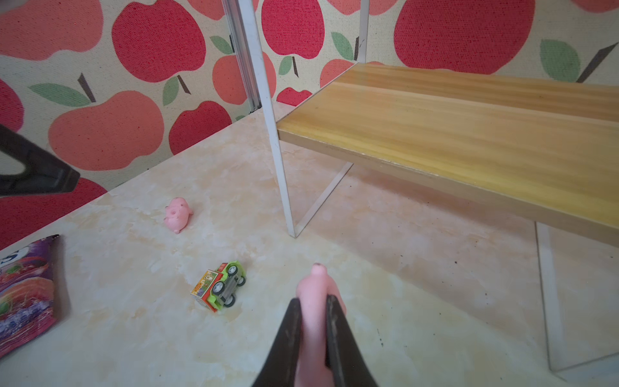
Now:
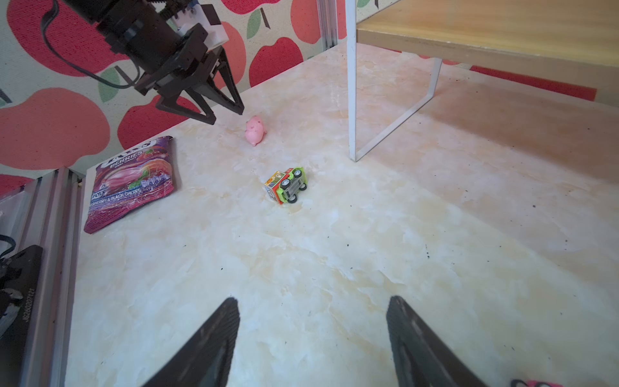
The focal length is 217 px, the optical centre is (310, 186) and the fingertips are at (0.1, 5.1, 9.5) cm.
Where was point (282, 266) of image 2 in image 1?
out of view
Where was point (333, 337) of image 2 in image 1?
out of view
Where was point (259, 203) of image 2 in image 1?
[186, 315]
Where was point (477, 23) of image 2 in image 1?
[383, 130]
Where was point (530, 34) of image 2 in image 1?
[426, 149]
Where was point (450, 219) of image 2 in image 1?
[394, 292]
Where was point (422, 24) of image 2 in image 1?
[338, 127]
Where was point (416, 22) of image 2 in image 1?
[332, 124]
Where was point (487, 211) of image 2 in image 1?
[422, 275]
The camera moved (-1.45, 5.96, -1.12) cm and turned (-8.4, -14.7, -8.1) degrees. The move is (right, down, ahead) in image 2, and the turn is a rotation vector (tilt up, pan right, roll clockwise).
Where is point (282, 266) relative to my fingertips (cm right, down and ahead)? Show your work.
In image 1: out of view, so can't triangulate
Estimated depth ≈ 24.2 cm
Right of the camera ≈ -3.2 cm
Down from the camera ≈ 8.3 cm
Offset = (right, down, depth) - fingertips = (-3.2, 8.3, 24.2) - (0.1, 5.1, 9.5) = (-3.3, 3.2, 14.7) cm
Between the fingers? no
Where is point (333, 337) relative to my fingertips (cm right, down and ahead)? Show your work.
In image 1: out of view, so can't triangulate
Estimated depth ≈ 19.3 cm
Right of the camera ≈ 2.0 cm
Down from the camera ≈ 12.5 cm
Offset = (right, down, depth) - fingertips = (2.0, 12.5, 19.3) - (0.1, 5.1, 9.5) = (1.9, 7.4, 9.8) cm
Between the fingers? no
